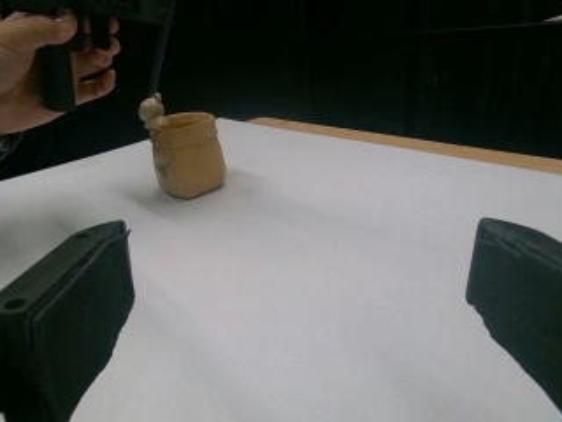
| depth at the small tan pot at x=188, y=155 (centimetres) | 38.6 |
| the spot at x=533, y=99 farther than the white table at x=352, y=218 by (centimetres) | 134.9 |
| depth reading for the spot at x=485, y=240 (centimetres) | 8.7 |
